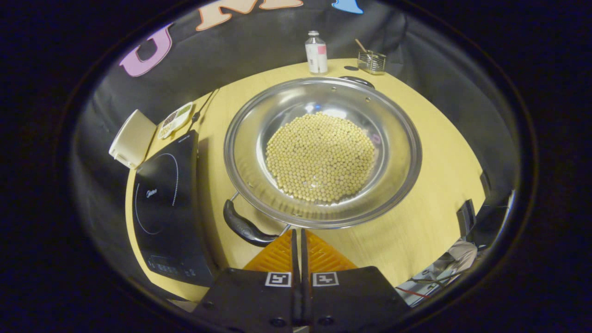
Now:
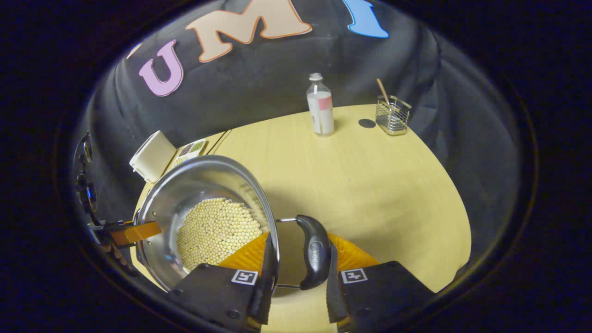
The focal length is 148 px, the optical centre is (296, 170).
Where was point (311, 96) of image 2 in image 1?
[310, 45]
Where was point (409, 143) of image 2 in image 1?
[387, 80]
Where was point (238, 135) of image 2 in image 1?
[232, 90]
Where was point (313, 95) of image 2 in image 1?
[312, 44]
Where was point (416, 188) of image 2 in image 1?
[408, 106]
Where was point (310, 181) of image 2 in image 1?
hidden
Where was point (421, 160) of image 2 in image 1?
[403, 91]
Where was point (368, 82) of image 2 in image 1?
[346, 41]
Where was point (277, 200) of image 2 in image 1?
hidden
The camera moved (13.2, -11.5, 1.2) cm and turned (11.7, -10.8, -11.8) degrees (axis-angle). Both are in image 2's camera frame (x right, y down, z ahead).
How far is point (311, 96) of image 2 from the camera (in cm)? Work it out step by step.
Match in image 1: (310, 45)
Lens distortion: too large to triangulate
Estimated depth ≈ 30.5 cm
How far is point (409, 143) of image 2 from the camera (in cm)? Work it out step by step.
Match in image 1: (387, 80)
Lens distortion: too large to triangulate
Estimated depth ≈ 31.1 cm
